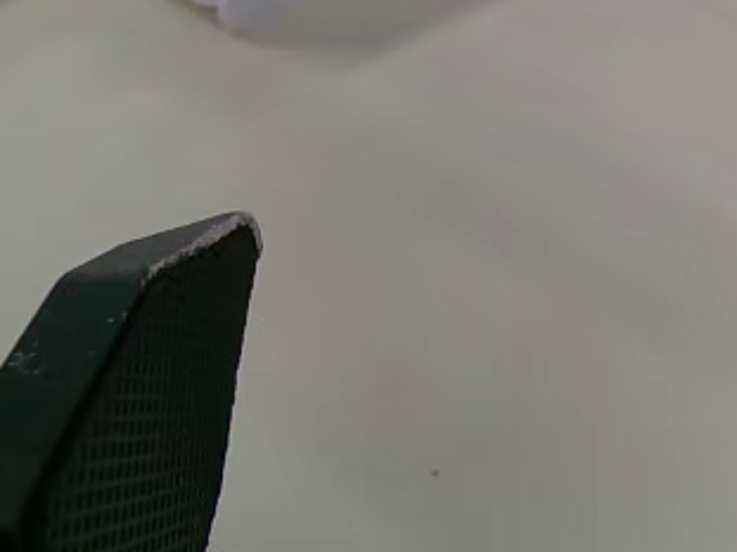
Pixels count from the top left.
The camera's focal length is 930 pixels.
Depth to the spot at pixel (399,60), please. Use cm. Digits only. 28.1
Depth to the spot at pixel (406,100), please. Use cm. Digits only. 27.0
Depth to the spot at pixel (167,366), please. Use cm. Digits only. 7.8
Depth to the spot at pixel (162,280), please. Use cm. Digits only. 7.9
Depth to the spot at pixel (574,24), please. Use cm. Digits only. 28.5
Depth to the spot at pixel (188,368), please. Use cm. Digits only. 8.3
